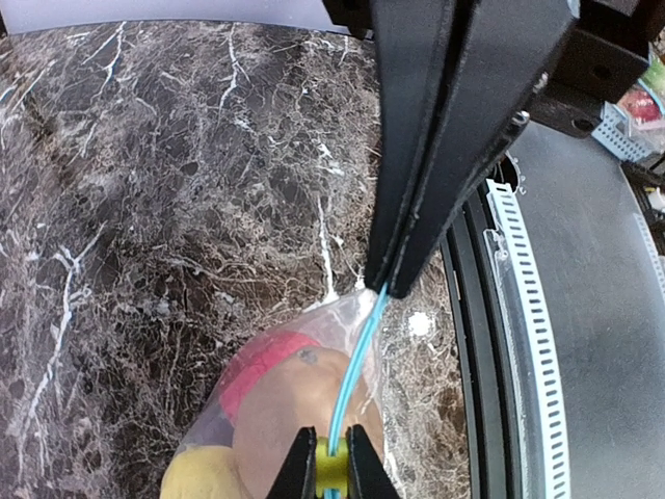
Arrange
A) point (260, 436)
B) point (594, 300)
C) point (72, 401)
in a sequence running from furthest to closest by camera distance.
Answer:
point (594, 300) > point (72, 401) > point (260, 436)

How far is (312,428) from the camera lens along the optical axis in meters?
0.087

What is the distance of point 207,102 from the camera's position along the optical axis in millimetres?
353

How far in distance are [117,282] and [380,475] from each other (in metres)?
0.257

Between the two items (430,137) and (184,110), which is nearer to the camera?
(430,137)

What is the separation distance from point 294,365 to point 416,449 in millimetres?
185

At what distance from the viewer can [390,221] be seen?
0.075 metres

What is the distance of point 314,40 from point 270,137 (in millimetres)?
218

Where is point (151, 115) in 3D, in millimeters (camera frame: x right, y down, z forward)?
(-183, -143, 330)

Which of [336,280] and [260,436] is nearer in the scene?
[260,436]

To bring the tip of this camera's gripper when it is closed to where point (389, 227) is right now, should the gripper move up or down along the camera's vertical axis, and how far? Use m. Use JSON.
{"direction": "up", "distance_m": 0.059}

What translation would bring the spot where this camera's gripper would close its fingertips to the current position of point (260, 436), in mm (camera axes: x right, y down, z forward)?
(-25, 11, 21)

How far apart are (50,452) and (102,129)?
0.307 meters

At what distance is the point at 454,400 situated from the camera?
26.8cm

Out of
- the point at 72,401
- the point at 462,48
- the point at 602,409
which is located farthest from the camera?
the point at 602,409

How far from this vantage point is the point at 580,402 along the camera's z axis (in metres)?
0.287

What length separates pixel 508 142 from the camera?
0.096m

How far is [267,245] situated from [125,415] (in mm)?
176

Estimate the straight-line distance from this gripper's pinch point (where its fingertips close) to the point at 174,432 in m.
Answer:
0.178

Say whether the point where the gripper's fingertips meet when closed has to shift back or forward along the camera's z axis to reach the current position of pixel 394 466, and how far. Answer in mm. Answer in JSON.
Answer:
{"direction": "forward", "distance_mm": 143}

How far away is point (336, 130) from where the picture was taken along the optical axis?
37.1 cm

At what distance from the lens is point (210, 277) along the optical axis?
0.271 metres

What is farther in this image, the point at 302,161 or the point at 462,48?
the point at 302,161

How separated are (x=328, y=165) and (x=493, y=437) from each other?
0.977 feet

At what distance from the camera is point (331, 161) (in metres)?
0.350

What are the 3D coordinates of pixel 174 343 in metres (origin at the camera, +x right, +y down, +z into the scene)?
(-0.110, 0.068, 0.242)

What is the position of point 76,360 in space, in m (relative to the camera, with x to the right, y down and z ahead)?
(-0.187, 0.082, 0.217)
